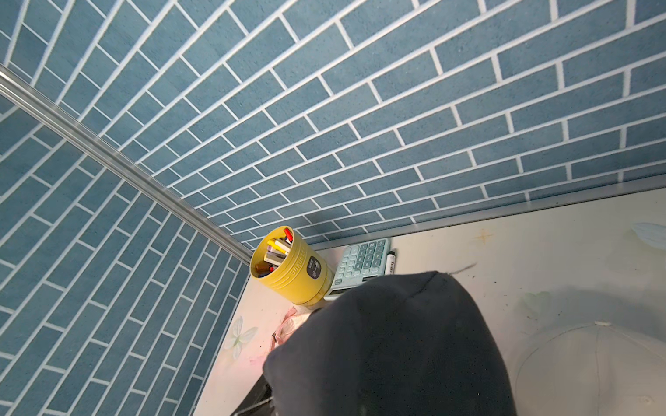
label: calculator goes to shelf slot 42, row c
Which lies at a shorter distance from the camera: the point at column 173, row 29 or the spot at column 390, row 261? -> point at column 173, row 29
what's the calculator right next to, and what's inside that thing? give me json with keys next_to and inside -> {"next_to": "yellow cup", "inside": "pens and markers"}
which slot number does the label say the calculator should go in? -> it should go in slot 42.
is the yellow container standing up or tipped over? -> standing upright
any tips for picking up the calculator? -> grip it by its side edges so you don't press the keys or knock anything nearby.
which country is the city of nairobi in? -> nairobi is in kenya.
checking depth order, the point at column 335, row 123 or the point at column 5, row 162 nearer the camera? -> point at column 335, row 123
